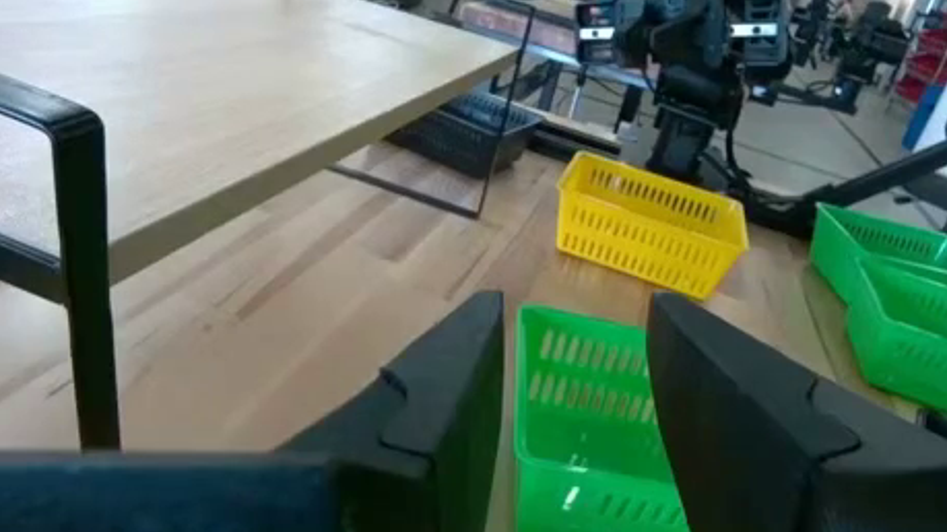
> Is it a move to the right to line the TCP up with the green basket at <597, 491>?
yep
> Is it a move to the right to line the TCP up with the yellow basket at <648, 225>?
yep
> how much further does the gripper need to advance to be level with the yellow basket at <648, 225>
about 0.381 metres
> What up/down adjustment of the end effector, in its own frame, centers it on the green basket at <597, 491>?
0.130 metres down
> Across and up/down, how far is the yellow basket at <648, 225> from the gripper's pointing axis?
0.082 metres to the right, 0.132 metres down
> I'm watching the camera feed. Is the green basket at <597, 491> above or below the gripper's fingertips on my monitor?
below
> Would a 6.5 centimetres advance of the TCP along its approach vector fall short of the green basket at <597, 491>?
yep
